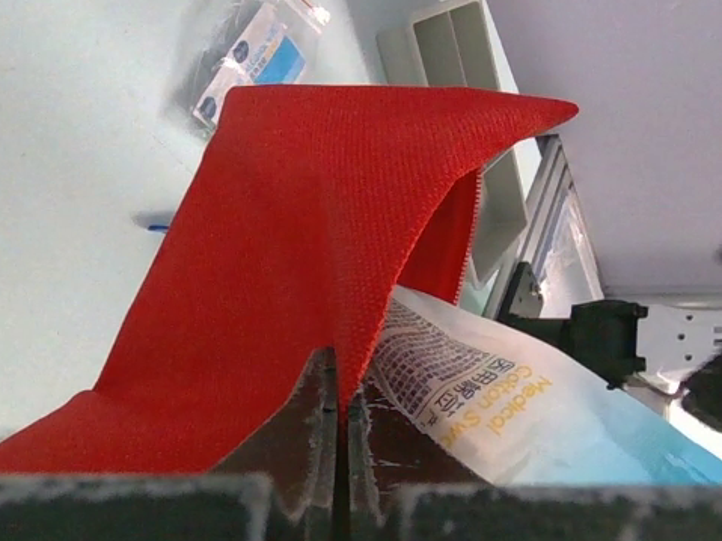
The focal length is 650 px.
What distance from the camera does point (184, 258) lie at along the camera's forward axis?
17.6cm

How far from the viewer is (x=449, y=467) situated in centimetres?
8.2

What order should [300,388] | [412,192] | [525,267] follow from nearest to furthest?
[300,388] < [412,192] < [525,267]

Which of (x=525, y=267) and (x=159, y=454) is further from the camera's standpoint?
(x=525, y=267)

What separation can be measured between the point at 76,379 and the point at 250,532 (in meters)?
0.294

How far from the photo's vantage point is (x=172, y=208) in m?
0.347

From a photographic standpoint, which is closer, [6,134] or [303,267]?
[303,267]

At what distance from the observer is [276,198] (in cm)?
16.1

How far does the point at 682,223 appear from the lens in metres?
0.870

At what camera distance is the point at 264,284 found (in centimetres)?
16.2

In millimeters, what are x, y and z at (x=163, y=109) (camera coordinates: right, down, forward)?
(-105, -86, 345)

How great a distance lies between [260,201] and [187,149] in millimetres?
209

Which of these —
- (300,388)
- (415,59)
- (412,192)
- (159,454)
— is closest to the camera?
(300,388)

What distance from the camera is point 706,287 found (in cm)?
93.0

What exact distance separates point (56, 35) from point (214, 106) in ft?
0.304

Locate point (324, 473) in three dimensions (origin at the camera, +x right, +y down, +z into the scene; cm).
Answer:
(-0.4, 2.5, 7.8)

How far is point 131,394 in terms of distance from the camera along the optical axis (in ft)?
0.576

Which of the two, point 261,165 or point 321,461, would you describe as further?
point 261,165

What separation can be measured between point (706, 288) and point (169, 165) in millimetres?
841

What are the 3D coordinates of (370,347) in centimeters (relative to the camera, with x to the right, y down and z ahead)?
(0.2, 1.4, 12.2)

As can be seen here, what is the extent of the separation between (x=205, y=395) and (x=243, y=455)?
0.275 ft

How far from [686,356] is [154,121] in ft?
1.506

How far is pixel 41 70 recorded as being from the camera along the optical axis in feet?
0.953
